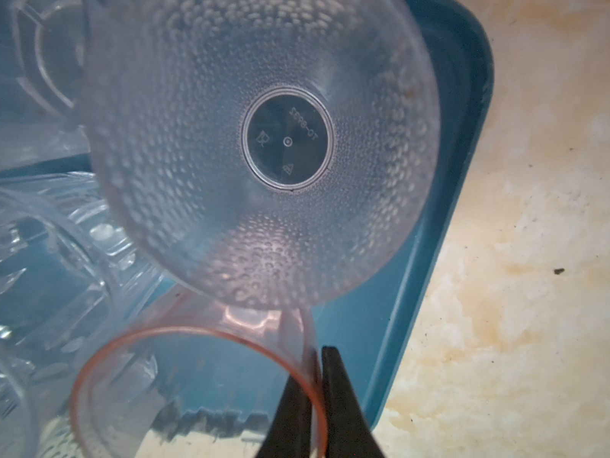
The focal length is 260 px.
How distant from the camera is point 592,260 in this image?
0.531ft

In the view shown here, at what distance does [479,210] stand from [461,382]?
131mm

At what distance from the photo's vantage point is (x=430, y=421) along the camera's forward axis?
0.687 feet

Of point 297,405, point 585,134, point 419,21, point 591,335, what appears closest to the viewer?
point 297,405

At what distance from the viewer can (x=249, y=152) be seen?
0.129 m

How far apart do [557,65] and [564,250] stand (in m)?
0.105

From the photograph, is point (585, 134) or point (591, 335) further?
point (591, 335)

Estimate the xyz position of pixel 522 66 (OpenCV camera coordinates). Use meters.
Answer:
(0.112, -0.078, 0.126)

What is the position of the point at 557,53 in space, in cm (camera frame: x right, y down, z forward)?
(12.8, -8.3, 12.4)

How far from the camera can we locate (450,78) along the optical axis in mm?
124

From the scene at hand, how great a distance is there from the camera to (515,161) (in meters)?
0.141

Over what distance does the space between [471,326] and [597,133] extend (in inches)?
5.12

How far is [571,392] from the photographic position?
20.2 centimetres

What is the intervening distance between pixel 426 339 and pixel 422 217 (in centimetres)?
8.9

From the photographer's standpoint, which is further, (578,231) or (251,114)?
(578,231)

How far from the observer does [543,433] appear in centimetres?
21.7

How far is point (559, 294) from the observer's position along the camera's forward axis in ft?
0.559

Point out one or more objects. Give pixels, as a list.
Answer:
- pink glass (192, 381)
